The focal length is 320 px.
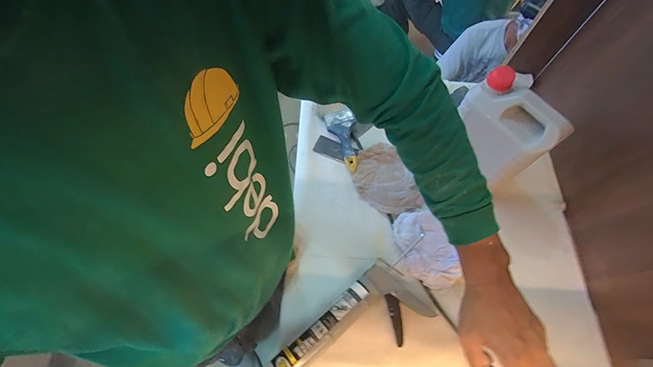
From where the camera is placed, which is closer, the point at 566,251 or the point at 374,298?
the point at 374,298

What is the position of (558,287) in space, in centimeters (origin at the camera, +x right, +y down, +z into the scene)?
(45.9, 20.6, 62.9)

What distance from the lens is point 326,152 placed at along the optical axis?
73.7 cm

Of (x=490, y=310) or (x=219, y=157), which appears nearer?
(x=219, y=157)

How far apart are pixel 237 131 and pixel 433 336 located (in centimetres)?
51.4

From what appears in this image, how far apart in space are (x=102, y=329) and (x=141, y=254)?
82 mm

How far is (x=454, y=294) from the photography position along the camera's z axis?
2.035ft

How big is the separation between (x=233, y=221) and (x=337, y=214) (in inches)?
14.26

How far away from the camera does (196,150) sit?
0.254m

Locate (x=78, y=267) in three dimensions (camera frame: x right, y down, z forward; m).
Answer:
(-0.165, 0.056, 0.211)

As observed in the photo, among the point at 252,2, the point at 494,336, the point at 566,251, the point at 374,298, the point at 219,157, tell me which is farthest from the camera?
the point at 566,251

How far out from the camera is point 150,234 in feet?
0.806

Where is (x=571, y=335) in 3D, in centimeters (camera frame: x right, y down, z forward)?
(45.1, 27.9, 58.5)

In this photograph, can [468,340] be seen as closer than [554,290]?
Yes

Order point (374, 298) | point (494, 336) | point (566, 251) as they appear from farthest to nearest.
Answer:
point (566, 251), point (374, 298), point (494, 336)

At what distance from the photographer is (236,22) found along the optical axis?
0.232m

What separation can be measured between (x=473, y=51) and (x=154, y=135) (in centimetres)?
107.7

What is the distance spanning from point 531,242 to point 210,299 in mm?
632

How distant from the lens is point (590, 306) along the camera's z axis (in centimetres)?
61.3

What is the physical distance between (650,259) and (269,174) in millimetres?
652

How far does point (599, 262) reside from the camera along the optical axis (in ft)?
2.040

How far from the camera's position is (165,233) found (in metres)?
0.260

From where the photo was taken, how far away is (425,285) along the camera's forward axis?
61.7cm
